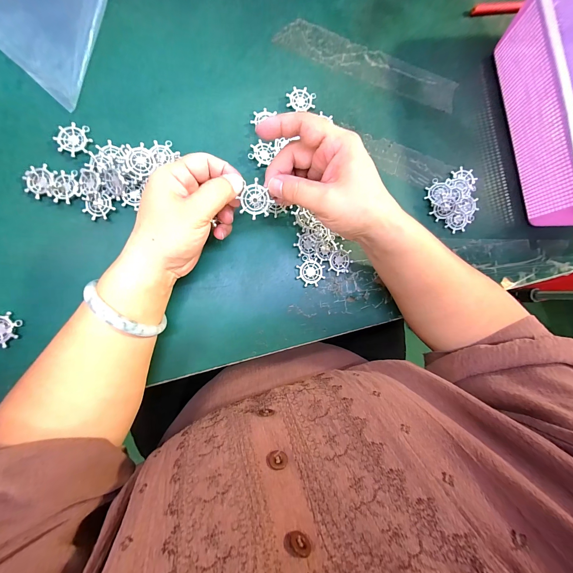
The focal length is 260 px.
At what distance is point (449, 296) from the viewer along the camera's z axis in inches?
9.41

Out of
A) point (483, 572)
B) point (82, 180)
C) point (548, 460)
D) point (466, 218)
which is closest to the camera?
point (483, 572)

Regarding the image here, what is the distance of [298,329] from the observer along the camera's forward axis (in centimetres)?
28.5

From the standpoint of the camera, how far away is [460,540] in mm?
133

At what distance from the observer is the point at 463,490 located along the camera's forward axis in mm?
149

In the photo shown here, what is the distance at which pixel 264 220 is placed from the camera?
0.926ft

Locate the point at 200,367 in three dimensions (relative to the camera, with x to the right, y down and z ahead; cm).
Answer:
(-8.9, 8.4, 26.6)

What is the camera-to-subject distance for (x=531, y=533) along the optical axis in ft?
0.429

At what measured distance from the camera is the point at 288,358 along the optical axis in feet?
1.062

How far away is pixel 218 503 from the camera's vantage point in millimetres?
151

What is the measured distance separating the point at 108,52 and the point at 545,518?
0.509 meters

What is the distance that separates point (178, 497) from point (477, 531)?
0.556ft

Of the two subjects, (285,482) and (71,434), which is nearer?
(285,482)

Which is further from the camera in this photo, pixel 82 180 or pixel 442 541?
pixel 82 180

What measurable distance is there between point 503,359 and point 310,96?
33.3 cm

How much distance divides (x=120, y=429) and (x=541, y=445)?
12.16 inches

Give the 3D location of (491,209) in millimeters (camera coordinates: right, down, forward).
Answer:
(260, -98, 325)

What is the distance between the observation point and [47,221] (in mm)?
256

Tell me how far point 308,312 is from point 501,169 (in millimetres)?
313

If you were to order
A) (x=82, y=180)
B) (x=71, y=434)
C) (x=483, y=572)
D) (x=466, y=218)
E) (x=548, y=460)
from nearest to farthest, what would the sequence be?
1. (x=483, y=572)
2. (x=548, y=460)
3. (x=71, y=434)
4. (x=82, y=180)
5. (x=466, y=218)

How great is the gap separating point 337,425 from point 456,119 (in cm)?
38.7

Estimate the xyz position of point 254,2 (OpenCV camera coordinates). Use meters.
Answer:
(-0.037, -0.333, 0.301)
